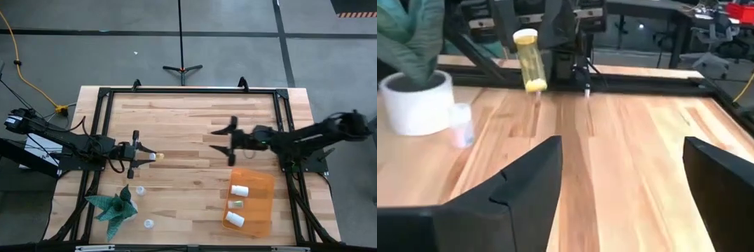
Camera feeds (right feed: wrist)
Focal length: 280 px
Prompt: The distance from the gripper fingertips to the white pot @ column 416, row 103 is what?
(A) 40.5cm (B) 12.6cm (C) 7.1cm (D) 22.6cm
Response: (A)

